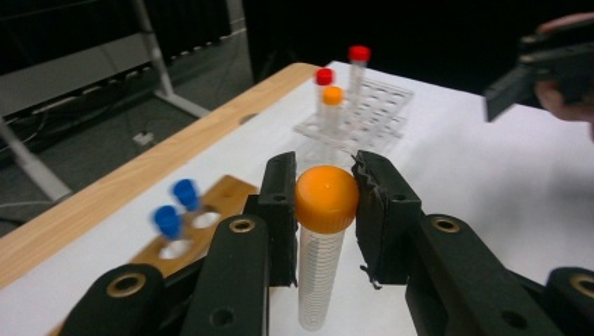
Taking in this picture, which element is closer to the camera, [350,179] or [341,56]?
[350,179]

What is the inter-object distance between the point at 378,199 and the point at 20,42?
202.5cm

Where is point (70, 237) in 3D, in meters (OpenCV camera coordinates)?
(-0.262, 0.079, 0.349)

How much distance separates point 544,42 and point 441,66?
837 mm

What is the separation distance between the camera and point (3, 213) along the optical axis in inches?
46.88

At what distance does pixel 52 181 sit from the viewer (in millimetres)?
1272

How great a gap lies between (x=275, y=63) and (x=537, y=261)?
1.49 m

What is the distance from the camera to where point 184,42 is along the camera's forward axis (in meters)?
2.27

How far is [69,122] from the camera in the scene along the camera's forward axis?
1655mm

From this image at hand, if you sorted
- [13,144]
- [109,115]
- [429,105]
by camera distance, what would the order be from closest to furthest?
1. [429,105]
2. [13,144]
3. [109,115]

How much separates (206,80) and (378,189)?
2116 millimetres

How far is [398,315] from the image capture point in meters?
0.25

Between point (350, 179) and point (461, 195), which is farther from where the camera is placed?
point (461, 195)

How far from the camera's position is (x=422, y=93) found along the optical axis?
53.6 cm

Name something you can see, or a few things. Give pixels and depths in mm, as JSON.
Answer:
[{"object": "orange-capped tube", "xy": [322, 245], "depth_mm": 94}]

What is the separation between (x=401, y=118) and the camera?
41.7 cm

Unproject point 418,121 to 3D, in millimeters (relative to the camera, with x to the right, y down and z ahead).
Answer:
(187, -74, 469)

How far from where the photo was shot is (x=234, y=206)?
23.7 cm
